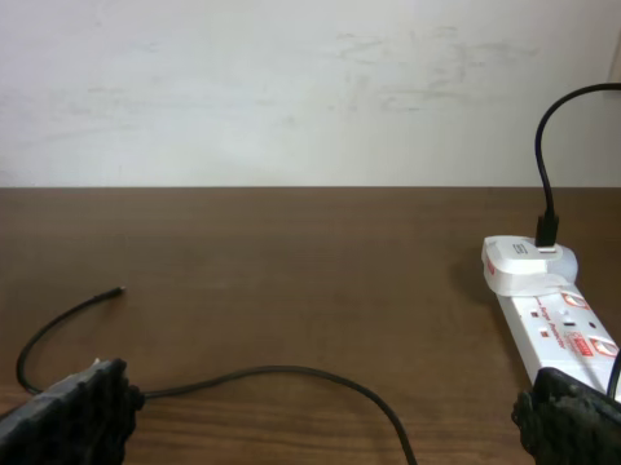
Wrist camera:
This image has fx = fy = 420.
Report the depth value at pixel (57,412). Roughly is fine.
7 centimetres

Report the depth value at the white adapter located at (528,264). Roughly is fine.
33 centimetres

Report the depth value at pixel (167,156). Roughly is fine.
64 centimetres

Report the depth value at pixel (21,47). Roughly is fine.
58 centimetres

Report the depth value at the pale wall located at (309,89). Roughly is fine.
57 centimetres

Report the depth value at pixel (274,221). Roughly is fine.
54 centimetres

